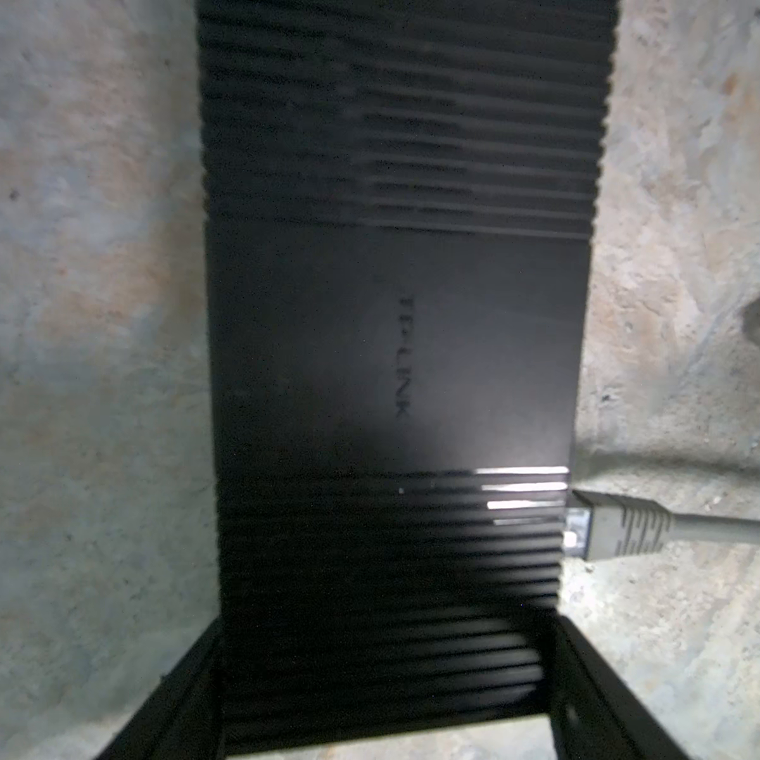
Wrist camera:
### how do i move the hand so it points straight at the switch located at x=398, y=329, left/right and up/down
Round it. Spell it out.
Zero centimetres to the right, six centimetres up.

### how far r the fingers from the plug located at x=622, y=525
Round it. Spell it out.
Six centimetres.

